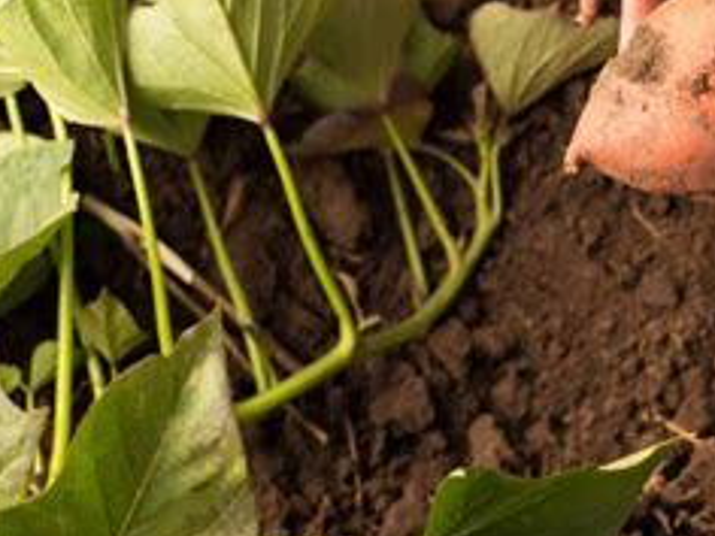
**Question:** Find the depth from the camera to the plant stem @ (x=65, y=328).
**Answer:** 87.0 cm

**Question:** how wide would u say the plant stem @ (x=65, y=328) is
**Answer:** 0.5 cm

